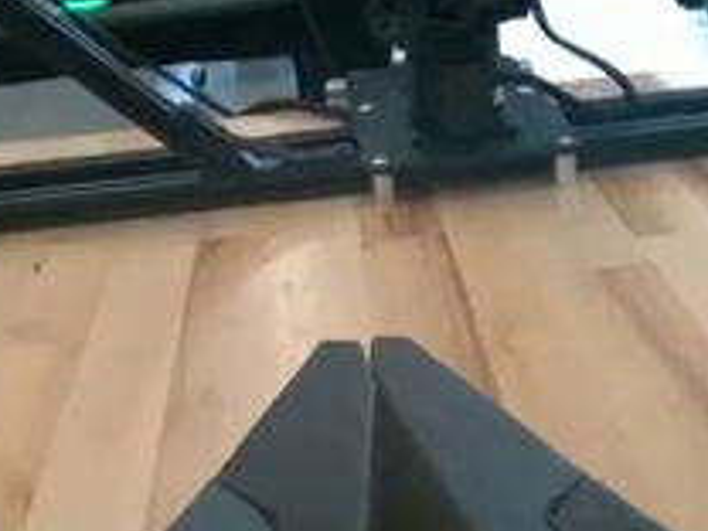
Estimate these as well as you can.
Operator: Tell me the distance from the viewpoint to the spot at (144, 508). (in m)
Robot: Around 0.406 m.
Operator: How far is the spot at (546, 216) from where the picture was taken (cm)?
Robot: Around 61.2 cm.
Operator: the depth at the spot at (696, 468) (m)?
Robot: Around 0.404 m.
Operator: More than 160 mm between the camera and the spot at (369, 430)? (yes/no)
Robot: No.
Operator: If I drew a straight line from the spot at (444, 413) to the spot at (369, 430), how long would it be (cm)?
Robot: Around 0.7 cm.
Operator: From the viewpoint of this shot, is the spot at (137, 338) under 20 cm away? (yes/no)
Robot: No.
